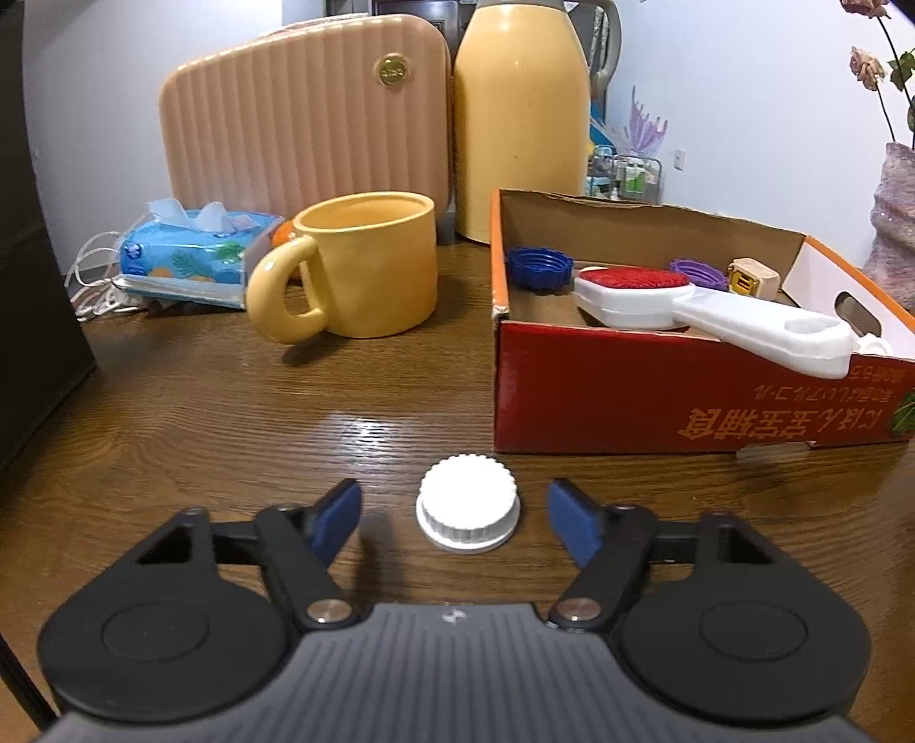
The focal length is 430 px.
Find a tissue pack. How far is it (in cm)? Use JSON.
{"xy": [170, 262], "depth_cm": 28.4}
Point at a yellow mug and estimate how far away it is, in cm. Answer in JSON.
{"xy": [363, 251], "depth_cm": 23.9}
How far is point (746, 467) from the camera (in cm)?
18.0
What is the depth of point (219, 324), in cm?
30.4
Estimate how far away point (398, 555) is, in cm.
15.5
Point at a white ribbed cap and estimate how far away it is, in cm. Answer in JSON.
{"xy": [468, 506], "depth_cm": 15.5}
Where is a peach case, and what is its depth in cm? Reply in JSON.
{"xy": [287, 122], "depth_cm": 32.4}
